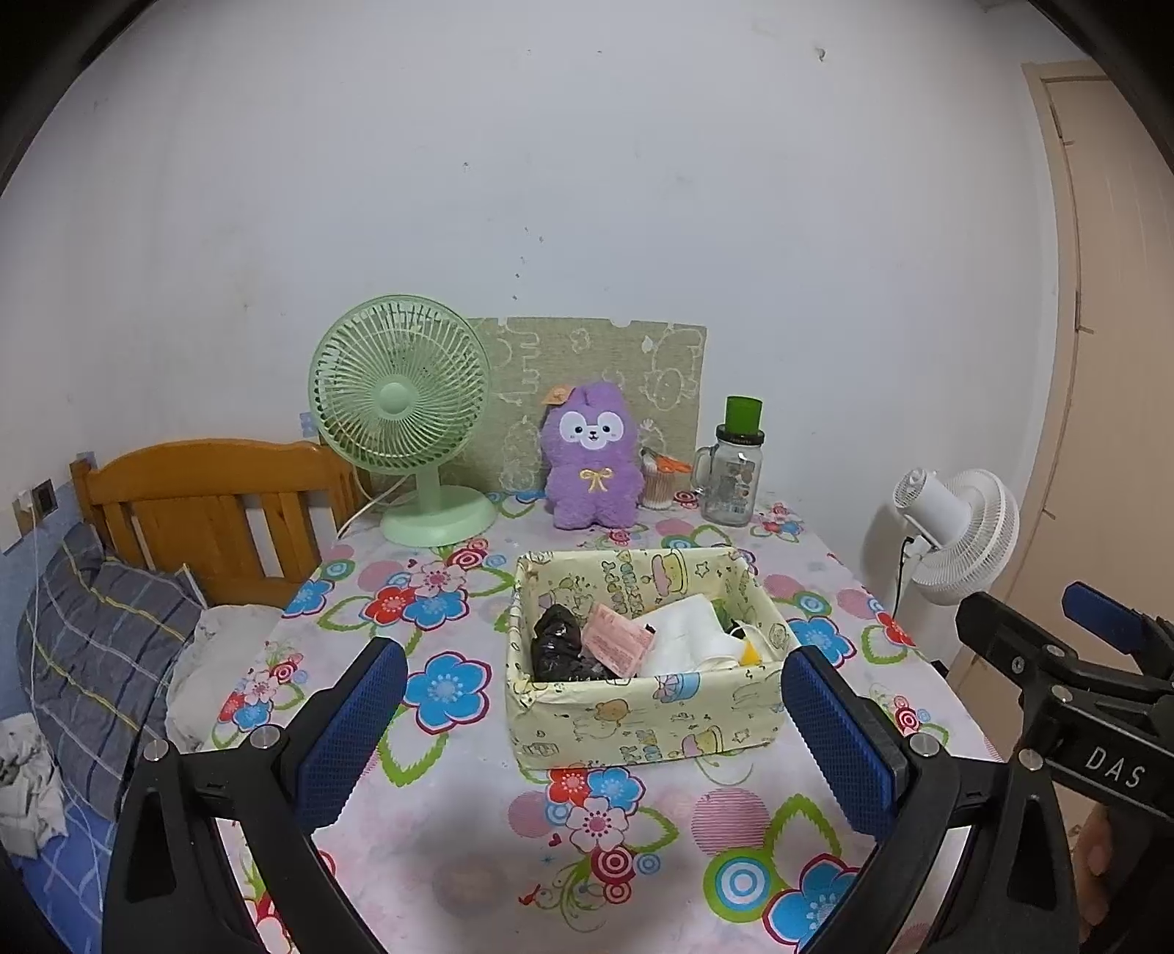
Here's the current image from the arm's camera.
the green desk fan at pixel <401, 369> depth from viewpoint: 44.0 centimeters
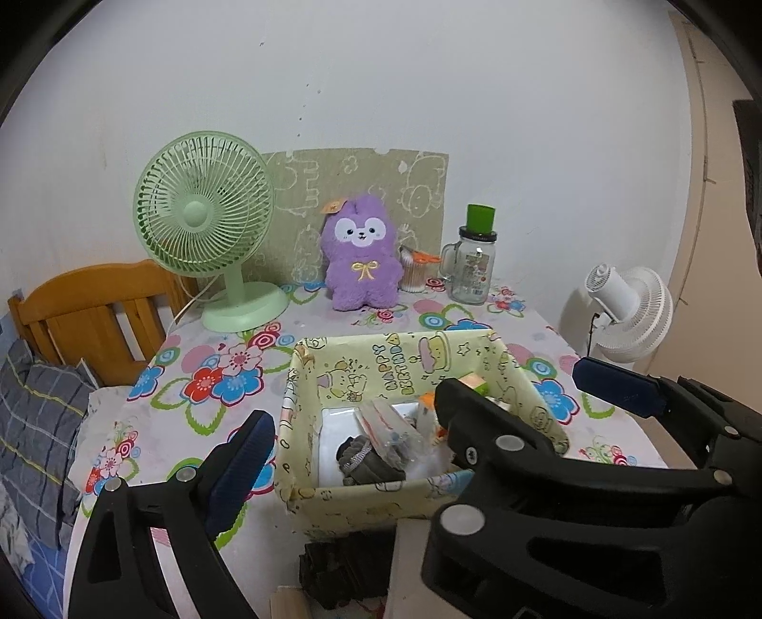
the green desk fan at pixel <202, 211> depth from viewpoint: 30.0 centimeters
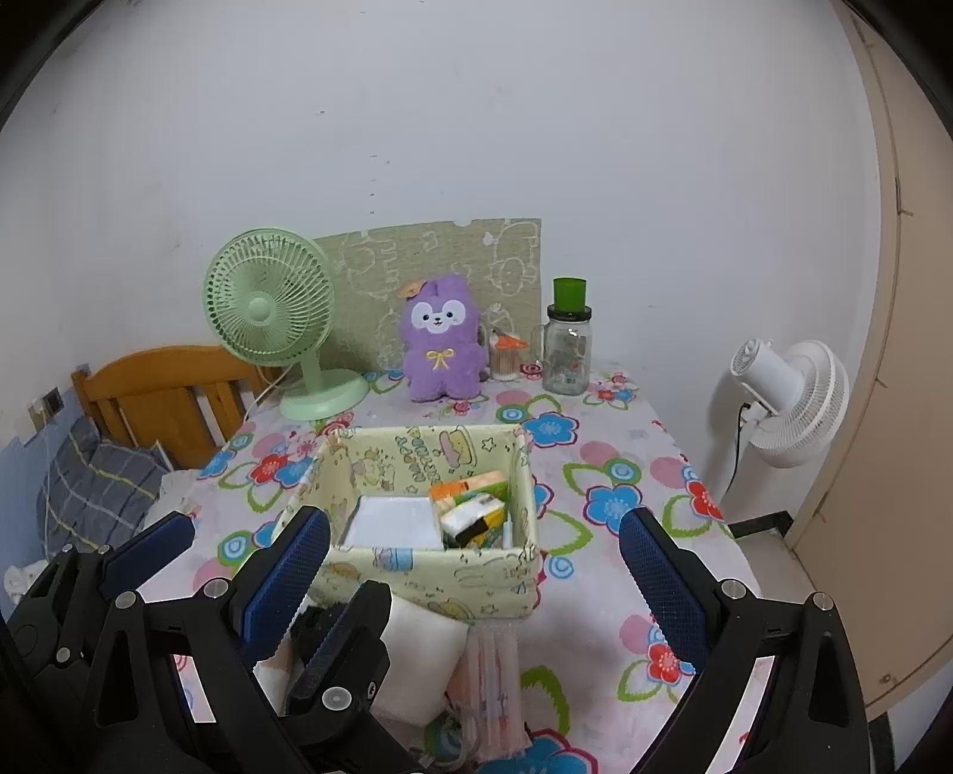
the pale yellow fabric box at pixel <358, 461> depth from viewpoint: 37.0 centimeters
